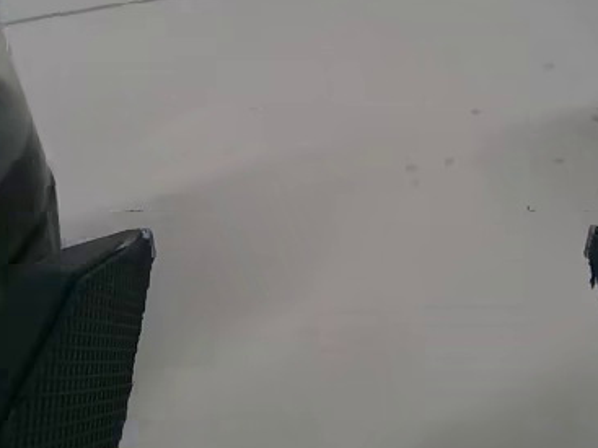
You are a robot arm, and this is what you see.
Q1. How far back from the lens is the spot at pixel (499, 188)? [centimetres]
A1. I'd say 22.7 cm.

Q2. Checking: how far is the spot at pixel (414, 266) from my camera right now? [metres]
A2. Estimated at 0.199 m.

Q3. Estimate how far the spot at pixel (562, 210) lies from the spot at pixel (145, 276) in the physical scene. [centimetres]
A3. Around 16.6 cm, point to point.

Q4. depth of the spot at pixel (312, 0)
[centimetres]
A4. The spot at pixel (312, 0) sits about 31.2 cm away.

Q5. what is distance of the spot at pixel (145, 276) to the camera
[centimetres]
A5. About 10.2 cm from the camera.

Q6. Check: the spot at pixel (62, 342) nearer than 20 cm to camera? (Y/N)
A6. Y

